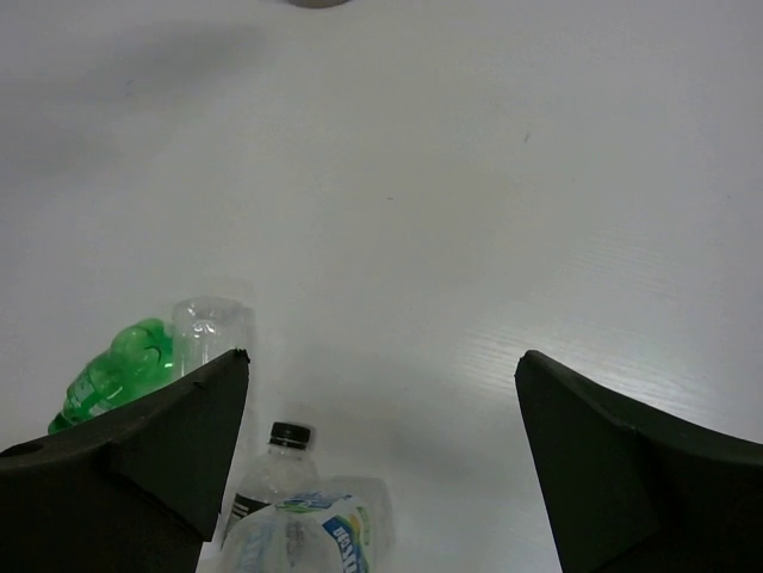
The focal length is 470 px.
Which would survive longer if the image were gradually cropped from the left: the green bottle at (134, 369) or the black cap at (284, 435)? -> the black cap
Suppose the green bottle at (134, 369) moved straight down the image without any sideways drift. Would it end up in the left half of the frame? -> yes
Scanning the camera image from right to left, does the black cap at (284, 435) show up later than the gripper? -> yes
